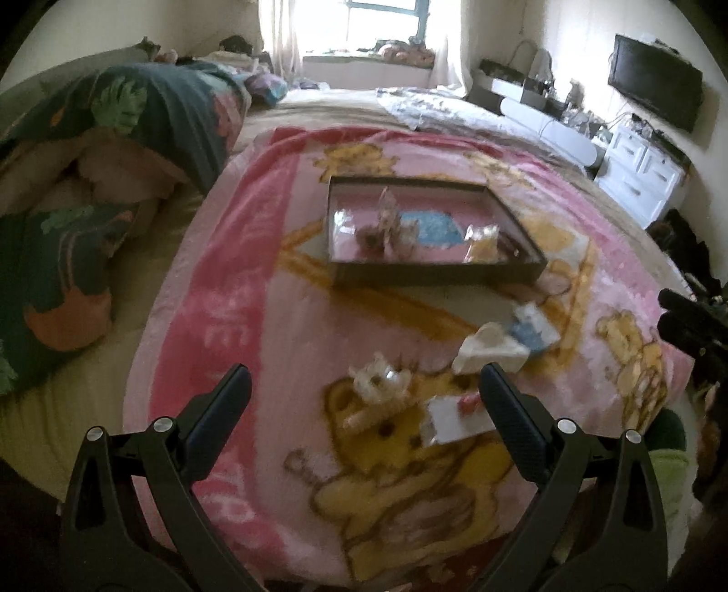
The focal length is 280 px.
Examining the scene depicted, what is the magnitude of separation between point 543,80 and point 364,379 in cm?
293.0

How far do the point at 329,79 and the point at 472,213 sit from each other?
262.7 centimetres

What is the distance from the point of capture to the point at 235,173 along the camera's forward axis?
1.551 feet

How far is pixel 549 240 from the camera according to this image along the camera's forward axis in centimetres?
44.0

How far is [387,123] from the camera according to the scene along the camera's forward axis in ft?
2.805

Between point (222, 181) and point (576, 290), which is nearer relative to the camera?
point (576, 290)

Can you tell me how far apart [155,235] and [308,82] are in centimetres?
237.1

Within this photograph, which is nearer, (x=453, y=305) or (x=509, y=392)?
(x=509, y=392)

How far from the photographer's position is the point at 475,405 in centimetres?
21.1

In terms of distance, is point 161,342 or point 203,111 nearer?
point 161,342

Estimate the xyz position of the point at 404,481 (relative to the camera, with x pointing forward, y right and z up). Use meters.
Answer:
(0.185, 0.033, -0.153)

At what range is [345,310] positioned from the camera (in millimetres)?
305

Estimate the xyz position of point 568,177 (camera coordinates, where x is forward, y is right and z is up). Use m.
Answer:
(0.742, 0.730, 0.400)

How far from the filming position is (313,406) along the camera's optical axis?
0.744ft

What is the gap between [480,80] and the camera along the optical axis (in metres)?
2.053

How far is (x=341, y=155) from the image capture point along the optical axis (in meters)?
0.599

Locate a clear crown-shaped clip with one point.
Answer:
[379, 380]

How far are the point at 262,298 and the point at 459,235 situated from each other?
0.297 metres
